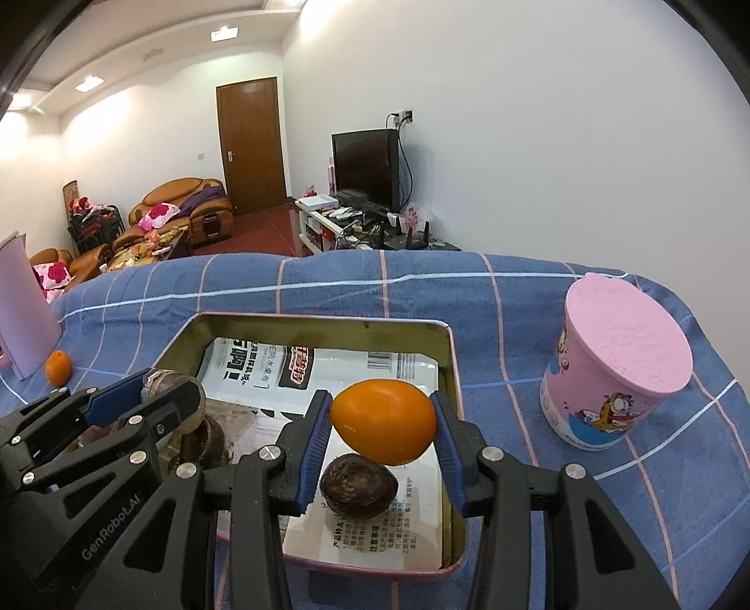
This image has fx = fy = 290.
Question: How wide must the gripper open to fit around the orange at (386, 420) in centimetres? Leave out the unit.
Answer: 3.8

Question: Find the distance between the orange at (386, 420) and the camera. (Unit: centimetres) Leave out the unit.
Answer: 9.3

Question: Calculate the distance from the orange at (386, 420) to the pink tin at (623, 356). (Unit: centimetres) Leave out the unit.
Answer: 12.6

